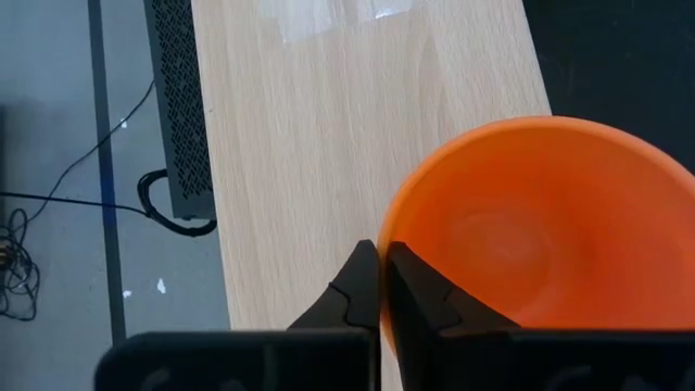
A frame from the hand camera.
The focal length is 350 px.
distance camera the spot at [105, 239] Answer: Approximately 130.5 cm
